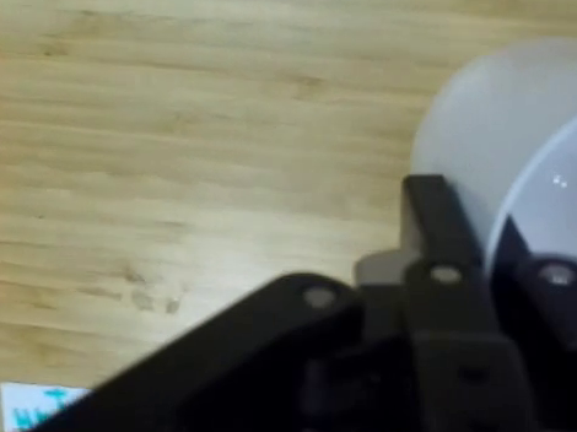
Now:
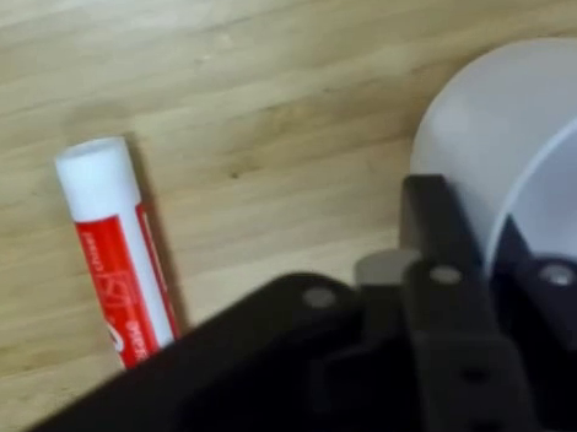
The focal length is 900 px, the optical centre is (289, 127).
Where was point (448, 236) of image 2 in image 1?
on the gripper
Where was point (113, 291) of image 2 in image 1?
out of view
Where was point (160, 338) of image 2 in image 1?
out of view
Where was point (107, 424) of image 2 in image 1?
on the gripper
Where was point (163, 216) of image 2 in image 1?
out of view
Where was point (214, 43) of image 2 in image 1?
out of view
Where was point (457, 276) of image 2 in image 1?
on the gripper
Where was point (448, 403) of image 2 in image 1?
on the gripper
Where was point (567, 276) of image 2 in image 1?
on the gripper
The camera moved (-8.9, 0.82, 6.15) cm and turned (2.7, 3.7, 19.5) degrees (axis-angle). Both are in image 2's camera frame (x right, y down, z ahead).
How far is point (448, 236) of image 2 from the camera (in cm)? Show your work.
In image 1: it moves with the camera, so can't triangulate
Depth ≈ 14.1 cm
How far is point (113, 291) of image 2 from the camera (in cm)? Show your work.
In image 1: out of view, so can't triangulate
Depth ≈ 23.5 cm
